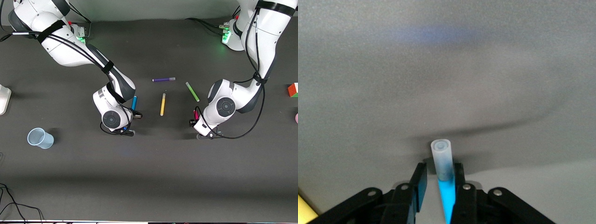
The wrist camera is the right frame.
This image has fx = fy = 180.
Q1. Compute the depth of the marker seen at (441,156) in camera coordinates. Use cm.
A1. The marker seen at (441,156) sits about 13.6 centimetres away.

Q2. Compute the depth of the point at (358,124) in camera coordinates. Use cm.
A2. The point at (358,124) sits about 13.5 centimetres away.

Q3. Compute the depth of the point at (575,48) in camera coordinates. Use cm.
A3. The point at (575,48) sits about 10.6 centimetres away.

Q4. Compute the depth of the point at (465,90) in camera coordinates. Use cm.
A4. The point at (465,90) sits about 12.1 centimetres away.

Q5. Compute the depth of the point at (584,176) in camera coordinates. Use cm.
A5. The point at (584,176) sits about 17.0 centimetres away.

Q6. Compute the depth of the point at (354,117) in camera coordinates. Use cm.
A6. The point at (354,117) sits about 13.2 centimetres away.

